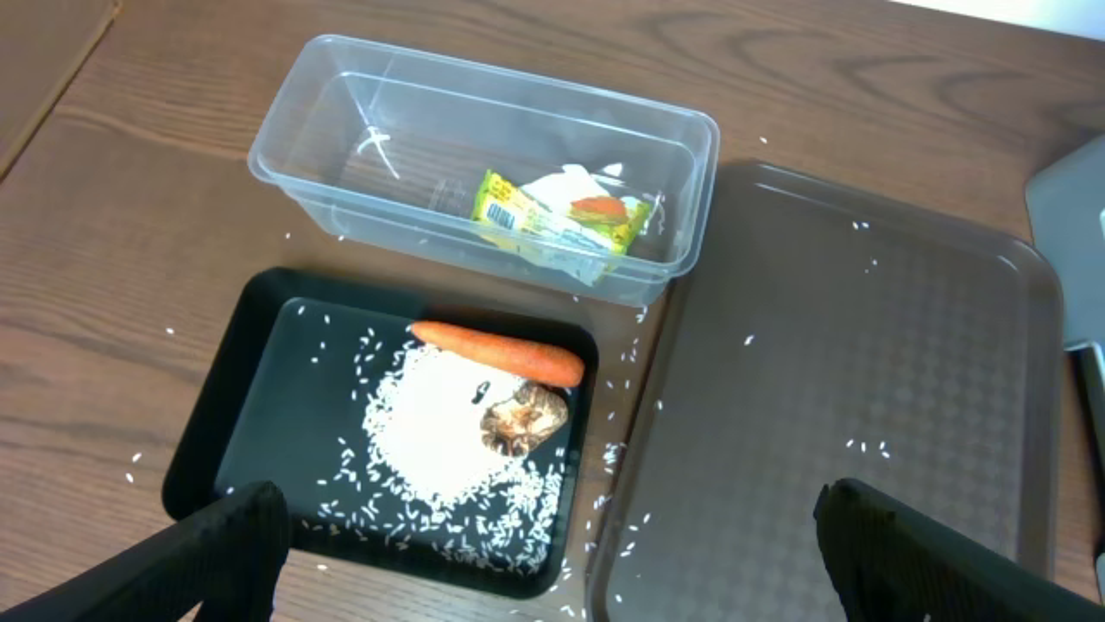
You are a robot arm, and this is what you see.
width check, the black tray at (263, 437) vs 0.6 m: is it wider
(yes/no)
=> no
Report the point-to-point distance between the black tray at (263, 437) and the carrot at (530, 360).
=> 0.208 m
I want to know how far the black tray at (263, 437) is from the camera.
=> 0.415 m
